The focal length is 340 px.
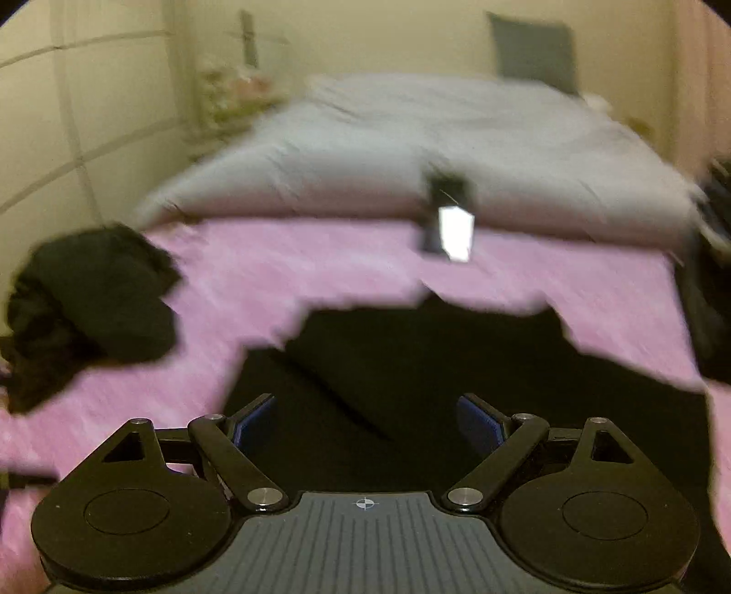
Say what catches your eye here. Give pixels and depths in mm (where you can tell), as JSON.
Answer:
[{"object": "phone", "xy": [450, 219], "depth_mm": 500}, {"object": "pale grey quilt", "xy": [411, 136]}, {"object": "bed", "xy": [480, 151]}, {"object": "grey pillow", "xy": [532, 47], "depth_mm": 1069}]

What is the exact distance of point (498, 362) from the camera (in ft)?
0.90

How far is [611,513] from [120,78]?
2.02m

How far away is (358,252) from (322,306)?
11.9cm

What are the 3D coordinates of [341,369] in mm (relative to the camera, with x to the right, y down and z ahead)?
(-16, 45, 283)

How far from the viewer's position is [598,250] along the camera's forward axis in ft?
1.41

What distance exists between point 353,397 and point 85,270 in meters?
0.36

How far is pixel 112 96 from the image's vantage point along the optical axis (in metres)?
1.05

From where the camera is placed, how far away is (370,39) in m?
1.29

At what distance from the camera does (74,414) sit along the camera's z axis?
0.867ft

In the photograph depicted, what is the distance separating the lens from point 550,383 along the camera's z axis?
25.5 centimetres

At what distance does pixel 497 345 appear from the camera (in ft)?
0.94

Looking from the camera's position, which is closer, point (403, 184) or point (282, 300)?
point (282, 300)

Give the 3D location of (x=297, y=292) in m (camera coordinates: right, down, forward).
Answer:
(-0.074, -0.027, 0.398)

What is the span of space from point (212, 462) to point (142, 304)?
36.2 cm

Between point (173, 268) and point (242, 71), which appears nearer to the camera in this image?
point (173, 268)

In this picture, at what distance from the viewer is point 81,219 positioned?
107.1 centimetres

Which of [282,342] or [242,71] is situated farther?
[242,71]
